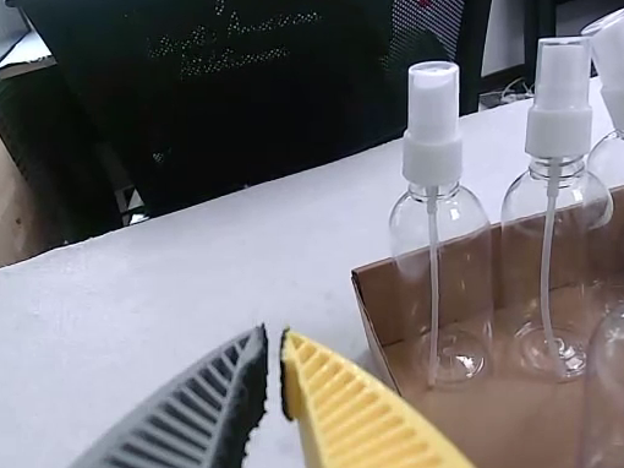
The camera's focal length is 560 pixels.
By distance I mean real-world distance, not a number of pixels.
The direct distance between point (135, 388) and point (416, 115) works out to 246 mm.
The estimated depth of point (505, 45) from the camera is 2009 mm.
The distance from the camera to point (516, 397) is 282 mm.
Point (416, 115) and point (536, 201) differ in depth, and the closer of them is point (416, 115).
